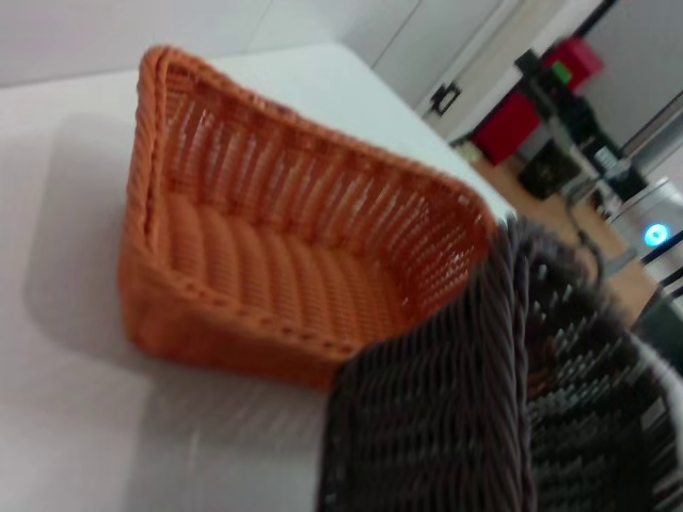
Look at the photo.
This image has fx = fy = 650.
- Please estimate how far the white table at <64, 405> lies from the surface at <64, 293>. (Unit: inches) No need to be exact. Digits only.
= 3
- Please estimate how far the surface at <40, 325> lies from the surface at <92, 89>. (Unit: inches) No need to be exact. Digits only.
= 11
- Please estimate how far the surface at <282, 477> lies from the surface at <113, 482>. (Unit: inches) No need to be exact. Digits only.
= 5
